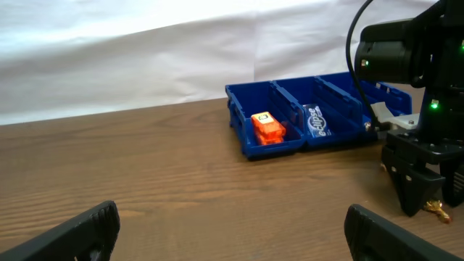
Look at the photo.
What's the approach-axis offset to the blue candy at pixel (317, 119) from the fingertips?
32.7 cm

sideways move needed to align with the blue candy at pixel (317, 119)?
14.3 cm to the right

